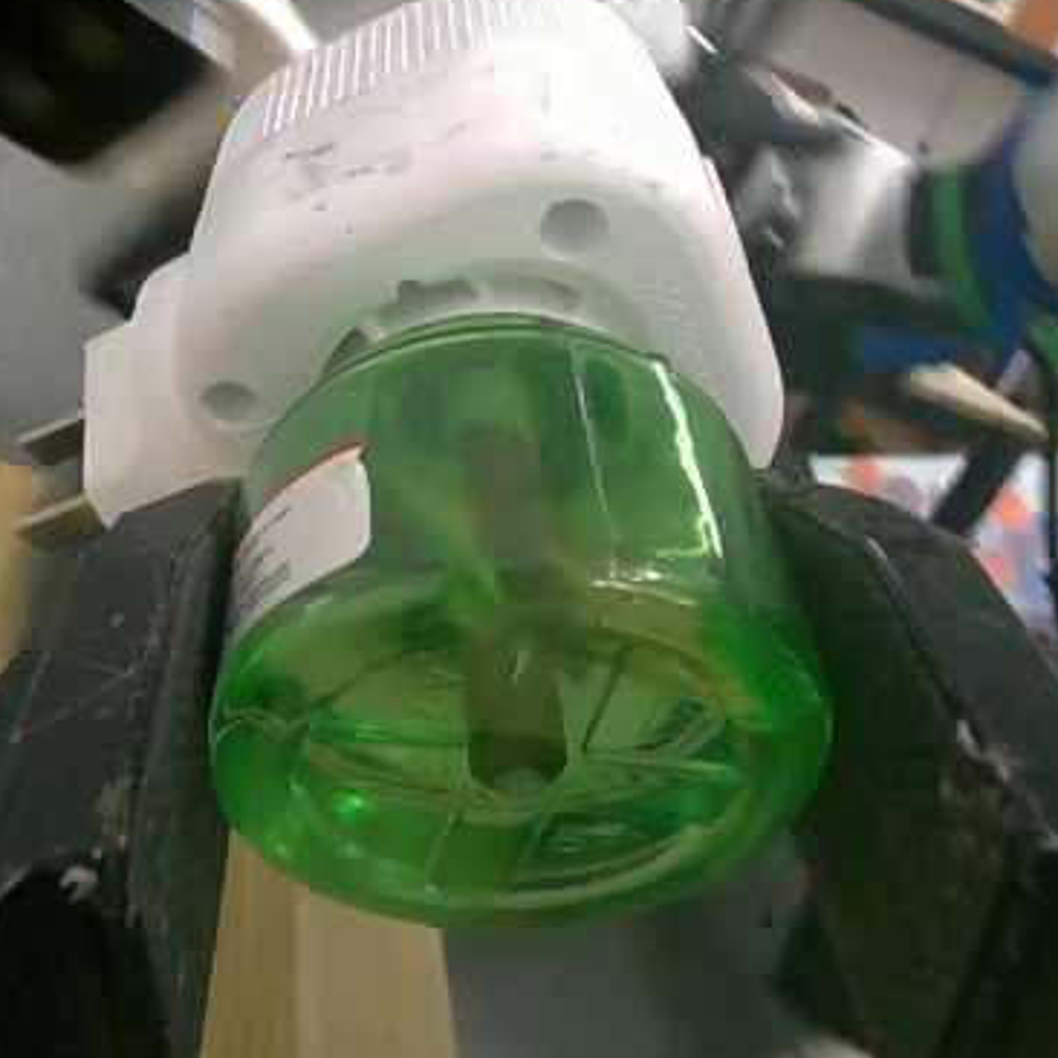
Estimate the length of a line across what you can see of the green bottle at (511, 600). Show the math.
True size ≈ 4.5 cm
Opposite edges: (494, 320), (531, 920)
Apparent size = √((531 − 494)² + (920 − 320)²) = 601 px
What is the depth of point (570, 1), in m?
0.11
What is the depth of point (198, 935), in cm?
7.3
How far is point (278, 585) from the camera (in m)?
0.07
